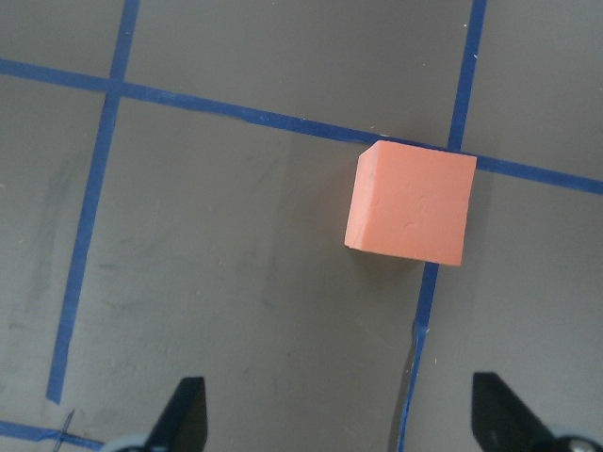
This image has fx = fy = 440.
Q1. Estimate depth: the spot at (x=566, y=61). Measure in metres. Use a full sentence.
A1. The photo places the spot at (x=566, y=61) at a depth of 0.306 m.

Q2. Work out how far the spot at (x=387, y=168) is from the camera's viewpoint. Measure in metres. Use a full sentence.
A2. The spot at (x=387, y=168) sits 0.244 m from the camera.

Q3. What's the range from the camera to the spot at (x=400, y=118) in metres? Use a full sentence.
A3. In camera coordinates, the spot at (x=400, y=118) has a depth of 0.301 m.

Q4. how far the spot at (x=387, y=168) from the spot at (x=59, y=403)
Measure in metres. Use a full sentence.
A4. In the real scene, the spot at (x=387, y=168) and the spot at (x=59, y=403) are separated by 0.263 m, point to point.

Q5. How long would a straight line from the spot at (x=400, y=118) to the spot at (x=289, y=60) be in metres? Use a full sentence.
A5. The spot at (x=400, y=118) and the spot at (x=289, y=60) are 0.085 m apart.

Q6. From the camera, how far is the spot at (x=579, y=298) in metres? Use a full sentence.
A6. Seen from the camera, the spot at (x=579, y=298) lies at a depth of 0.308 m.

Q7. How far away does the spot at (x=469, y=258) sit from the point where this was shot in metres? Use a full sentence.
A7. The photo places the spot at (x=469, y=258) at a depth of 0.305 m.

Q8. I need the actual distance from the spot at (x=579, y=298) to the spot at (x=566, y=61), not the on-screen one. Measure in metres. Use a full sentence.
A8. The distance separating the spot at (x=579, y=298) and the spot at (x=566, y=61) is roughly 0.168 m.

